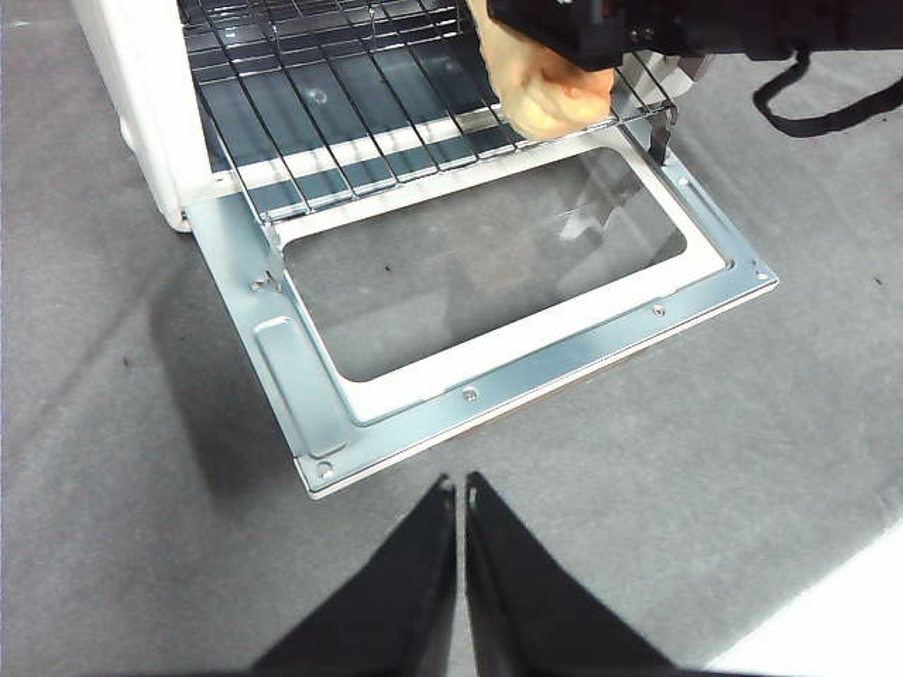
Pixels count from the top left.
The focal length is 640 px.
How far sideways, vertically and forward or back is the rack seen at 340,99 from the tool tip in centimetres? Round it. Format: JSON Positive means right and up and forward.
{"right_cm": -8, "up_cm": 7, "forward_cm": 31}

how far is the bread seen at 543,92 away from the gripper tips
In centimetres, please. Round it. Format: JSON
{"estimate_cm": 20}

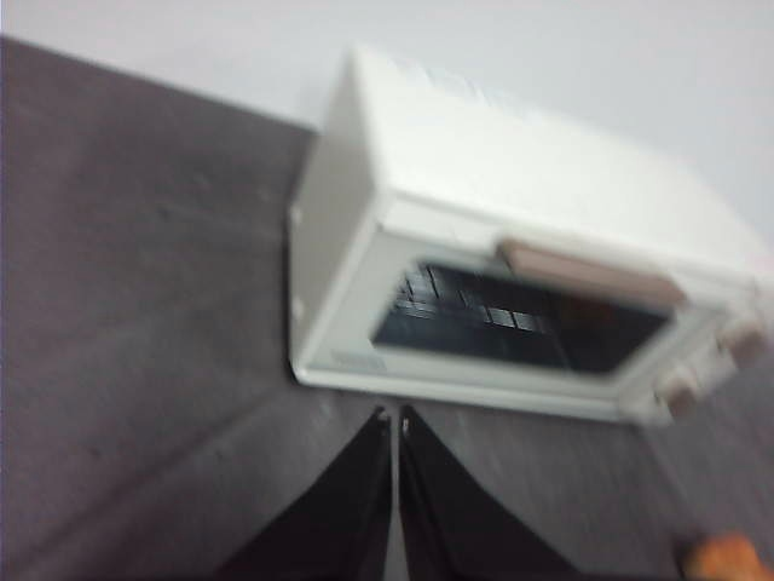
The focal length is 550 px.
how far is the oven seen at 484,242 away from the gripper tips
In centimetres, please. Round it. Format: JSON
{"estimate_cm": 20}

